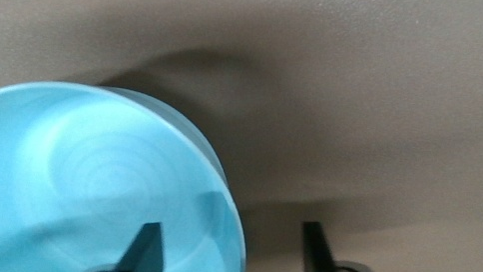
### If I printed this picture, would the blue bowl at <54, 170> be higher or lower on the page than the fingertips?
In the picture, the blue bowl at <54, 170> appears higher than the fingertips.

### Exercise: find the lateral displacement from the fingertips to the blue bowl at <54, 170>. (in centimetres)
Probably 8.2 cm left.

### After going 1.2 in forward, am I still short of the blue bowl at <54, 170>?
No.

